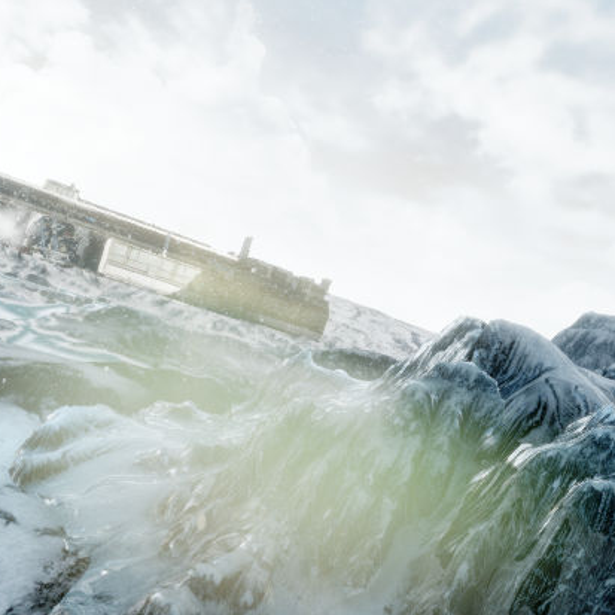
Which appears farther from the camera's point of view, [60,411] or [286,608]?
[60,411]

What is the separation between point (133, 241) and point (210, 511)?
32.2 meters

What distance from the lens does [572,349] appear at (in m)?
39.2

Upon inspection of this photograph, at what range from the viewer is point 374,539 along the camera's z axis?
5034 millimetres

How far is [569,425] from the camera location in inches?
225

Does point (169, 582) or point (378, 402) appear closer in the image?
point (169, 582)

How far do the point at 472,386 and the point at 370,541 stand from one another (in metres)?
2.77

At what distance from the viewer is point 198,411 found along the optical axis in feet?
36.4

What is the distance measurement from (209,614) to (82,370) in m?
10.1

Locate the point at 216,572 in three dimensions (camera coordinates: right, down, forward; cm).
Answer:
(-94, 274, 469)

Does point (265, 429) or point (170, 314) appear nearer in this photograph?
point (265, 429)

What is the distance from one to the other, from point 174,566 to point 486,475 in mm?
3789

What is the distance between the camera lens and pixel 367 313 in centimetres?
6729

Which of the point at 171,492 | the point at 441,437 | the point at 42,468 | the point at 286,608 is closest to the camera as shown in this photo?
the point at 286,608

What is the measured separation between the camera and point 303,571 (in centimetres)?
497

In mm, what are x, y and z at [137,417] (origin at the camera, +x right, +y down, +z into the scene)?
(-4058, 2649, 10876)

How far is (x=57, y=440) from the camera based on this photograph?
8.55 m

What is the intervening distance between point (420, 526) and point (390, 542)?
426mm

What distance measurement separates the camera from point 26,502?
22.3ft

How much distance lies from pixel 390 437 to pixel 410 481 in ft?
2.13

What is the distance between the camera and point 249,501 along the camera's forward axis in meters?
5.80

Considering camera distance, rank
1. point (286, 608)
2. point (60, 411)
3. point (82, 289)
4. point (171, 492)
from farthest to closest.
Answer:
point (82, 289) > point (60, 411) > point (171, 492) > point (286, 608)

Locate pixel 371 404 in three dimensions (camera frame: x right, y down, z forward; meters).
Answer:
(0.85, 1.34, 6.54)
